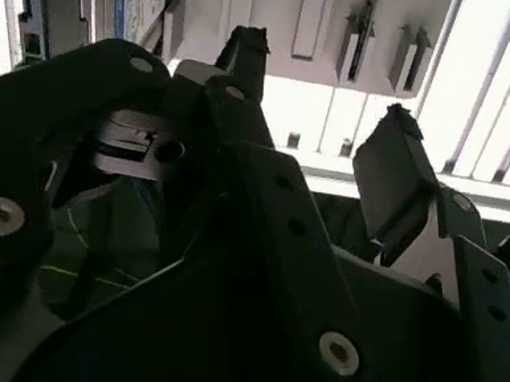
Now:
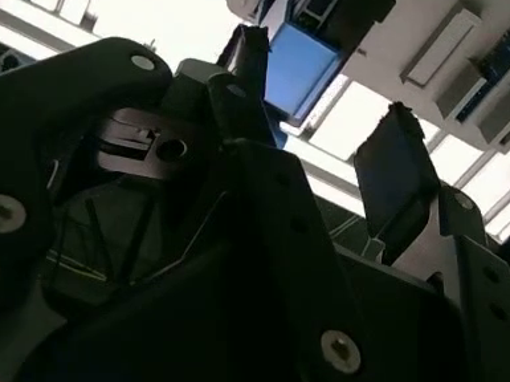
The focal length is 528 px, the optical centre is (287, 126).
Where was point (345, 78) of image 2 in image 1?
hidden
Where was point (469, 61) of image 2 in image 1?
[348, 21]
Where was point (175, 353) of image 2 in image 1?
on the gripper
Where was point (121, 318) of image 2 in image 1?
on the gripper
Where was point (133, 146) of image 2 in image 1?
on the gripper
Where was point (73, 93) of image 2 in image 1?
on the gripper
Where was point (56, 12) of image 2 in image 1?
out of view
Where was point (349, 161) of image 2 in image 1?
[291, 146]
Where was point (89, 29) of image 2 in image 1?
hidden
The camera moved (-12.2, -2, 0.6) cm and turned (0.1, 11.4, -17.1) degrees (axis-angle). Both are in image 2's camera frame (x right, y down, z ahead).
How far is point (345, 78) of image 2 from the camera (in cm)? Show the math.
Same point in image 1: hidden, so can't triangulate
Estimated depth ≈ 34.5 cm
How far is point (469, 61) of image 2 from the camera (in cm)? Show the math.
Same point in image 1: (348, 21)
Lens distortion: small
With the camera's turn undone = (348, 21) rotated by (-0.1, -11.4, 17.1) degrees = (272, 30)
Shift in x = 272 − 469 = -197 px
Pixels from centre = 272 − 287 = -15 px
Depth = (focal length × move right − pixels from centre × move ahead) / shift = (528 × (-12.2) − (-15) × 0.6) / (-197) = (-6441.6 − (-9)) / (-197) = -6432.6 / (-197) = 32.7 cm
